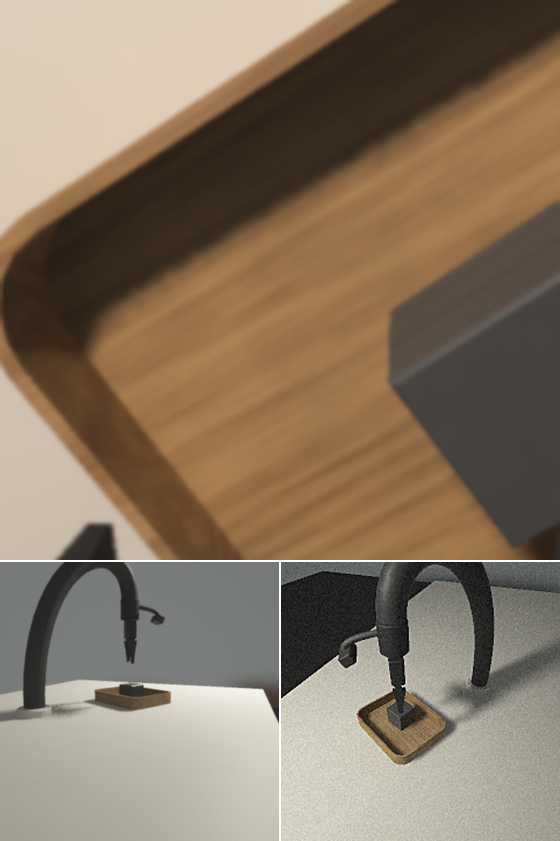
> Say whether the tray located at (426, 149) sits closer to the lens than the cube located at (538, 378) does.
no
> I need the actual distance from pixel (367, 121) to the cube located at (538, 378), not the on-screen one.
8.9 centimeters
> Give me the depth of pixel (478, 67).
24.7 centimeters
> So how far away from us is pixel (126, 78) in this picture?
26.3 centimeters
